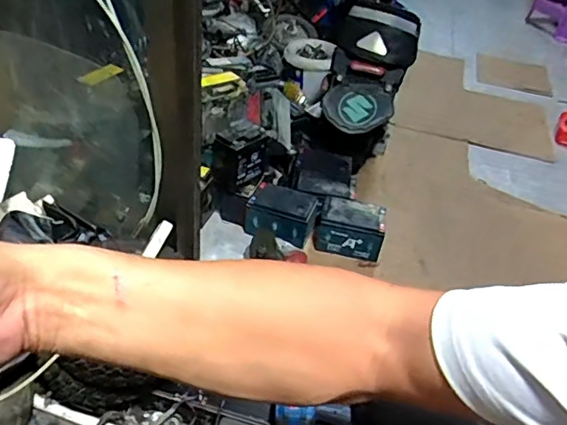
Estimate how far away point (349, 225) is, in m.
1.20
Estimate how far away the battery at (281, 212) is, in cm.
125.7
